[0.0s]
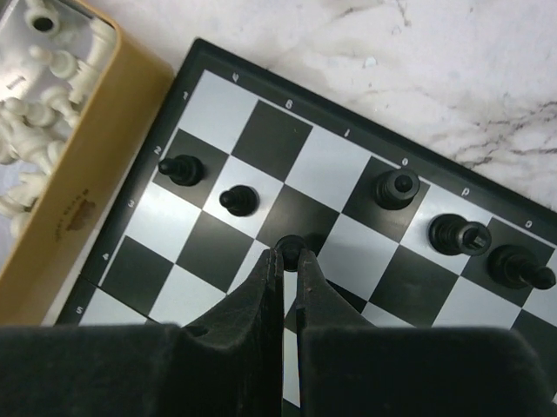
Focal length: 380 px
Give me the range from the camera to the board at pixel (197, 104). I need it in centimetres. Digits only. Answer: 19.9
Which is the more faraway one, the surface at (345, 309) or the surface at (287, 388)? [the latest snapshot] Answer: surface at (287, 388)
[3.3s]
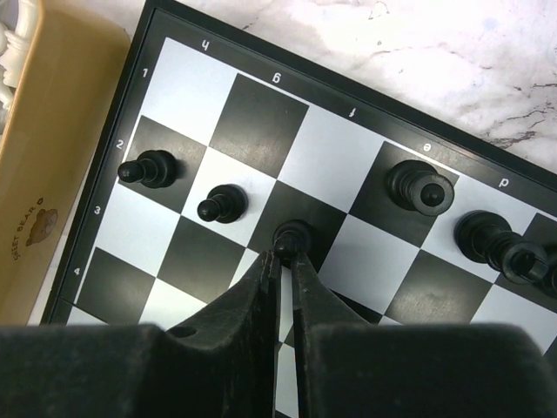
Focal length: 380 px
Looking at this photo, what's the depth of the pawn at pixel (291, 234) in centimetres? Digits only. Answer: 15.2
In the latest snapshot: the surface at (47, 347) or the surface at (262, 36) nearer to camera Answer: surface at (47, 347)
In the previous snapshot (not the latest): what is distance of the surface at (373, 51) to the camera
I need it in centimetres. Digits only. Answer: 19.7
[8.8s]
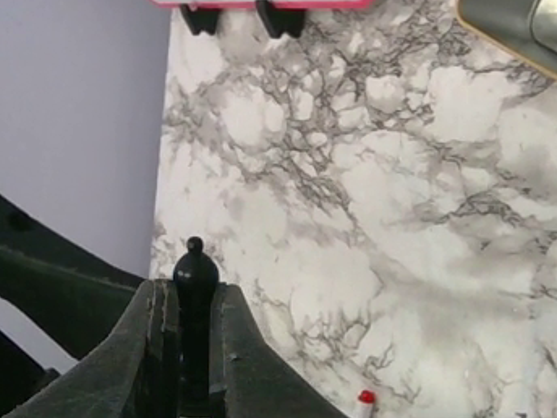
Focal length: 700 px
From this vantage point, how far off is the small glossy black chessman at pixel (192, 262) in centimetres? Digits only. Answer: 14.3
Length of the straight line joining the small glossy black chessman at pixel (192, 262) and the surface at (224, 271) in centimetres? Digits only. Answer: 47.8
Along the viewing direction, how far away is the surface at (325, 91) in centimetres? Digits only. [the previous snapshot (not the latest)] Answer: 14.4
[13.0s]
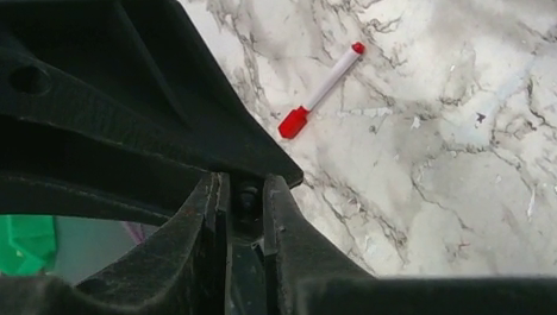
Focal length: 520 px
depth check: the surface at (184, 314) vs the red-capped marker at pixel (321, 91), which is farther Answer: red-capped marker at pixel (321, 91)
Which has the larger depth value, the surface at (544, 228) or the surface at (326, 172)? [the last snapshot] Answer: surface at (326, 172)
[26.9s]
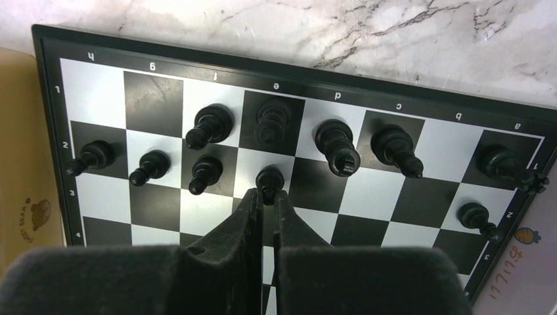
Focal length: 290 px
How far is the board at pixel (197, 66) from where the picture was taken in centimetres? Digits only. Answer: 14.3
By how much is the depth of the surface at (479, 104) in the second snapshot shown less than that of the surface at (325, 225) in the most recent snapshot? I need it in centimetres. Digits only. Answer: 2.5
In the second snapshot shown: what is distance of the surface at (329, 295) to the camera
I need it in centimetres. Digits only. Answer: 9.8
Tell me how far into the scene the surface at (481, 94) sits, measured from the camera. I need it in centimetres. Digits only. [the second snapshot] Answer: 14.9
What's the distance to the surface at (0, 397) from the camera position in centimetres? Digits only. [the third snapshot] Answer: 22.7
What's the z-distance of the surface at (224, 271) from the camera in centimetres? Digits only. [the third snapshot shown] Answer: 61.8
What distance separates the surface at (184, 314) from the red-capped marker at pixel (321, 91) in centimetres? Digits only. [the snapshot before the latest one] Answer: 35.8
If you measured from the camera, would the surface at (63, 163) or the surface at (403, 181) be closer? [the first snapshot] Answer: surface at (403, 181)
